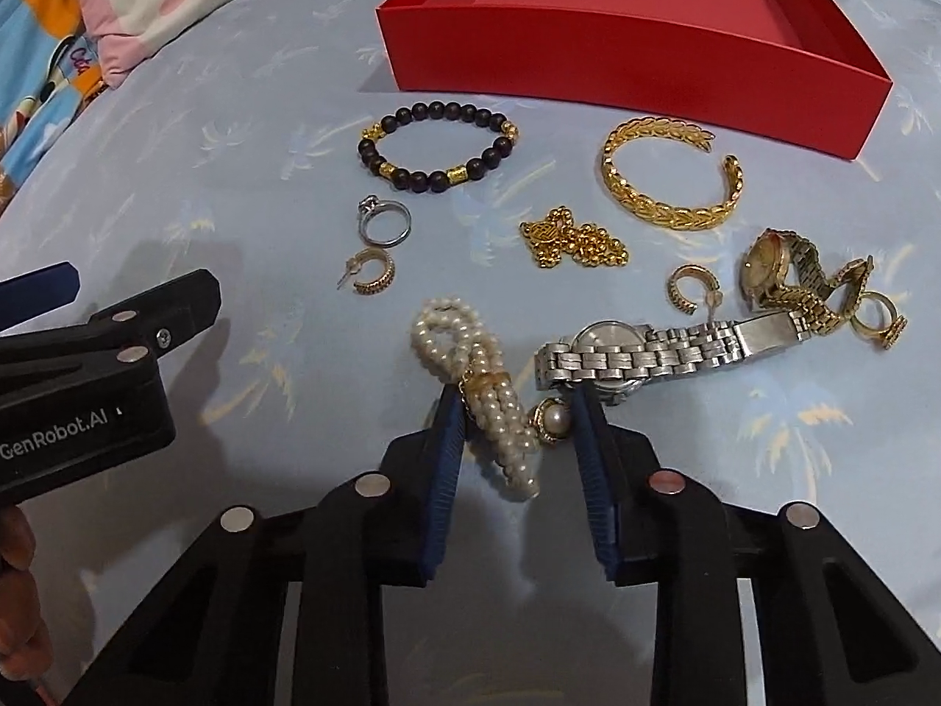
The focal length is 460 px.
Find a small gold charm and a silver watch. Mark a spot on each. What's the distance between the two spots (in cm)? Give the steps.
Small gold charm: pixel (555, 235), depth ≈ 15.7 cm
Silver watch: pixel (616, 355), depth ≈ 12.9 cm
Difference across the image ≈ 4.1 cm
Depth difference = 15.7 - 12.9 = 2.8 cm
Distance = √(difference across the image² + depth difference²) = √(4.1² + 2.8²) = 5.0 cm
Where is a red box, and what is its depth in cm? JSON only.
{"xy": [514, 12], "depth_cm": 16.8}
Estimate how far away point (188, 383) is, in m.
0.136
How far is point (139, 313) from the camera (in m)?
0.084
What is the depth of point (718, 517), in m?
0.066
